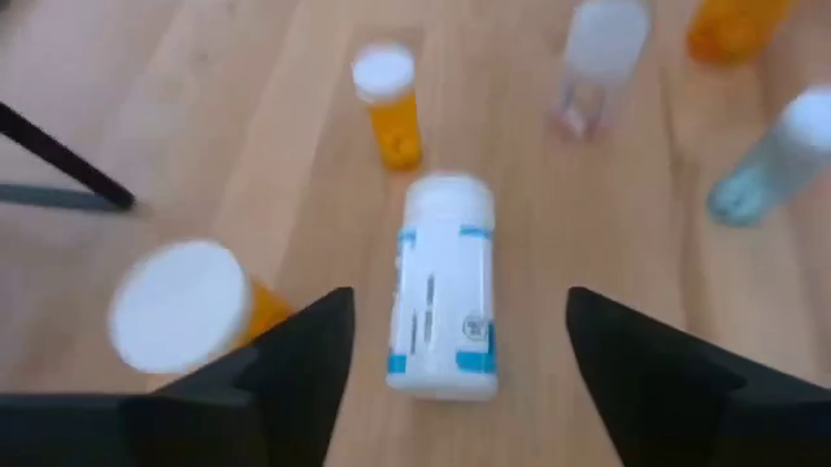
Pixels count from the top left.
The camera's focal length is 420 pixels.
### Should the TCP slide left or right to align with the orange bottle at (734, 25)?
Right, as far as I can tell.

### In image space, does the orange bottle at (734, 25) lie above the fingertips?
Yes.

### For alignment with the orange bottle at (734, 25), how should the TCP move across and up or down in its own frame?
It's 15.2 cm to the right and 8.5 cm up in the gripper's frame.

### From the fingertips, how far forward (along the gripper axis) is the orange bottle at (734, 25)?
14.3 cm ahead.

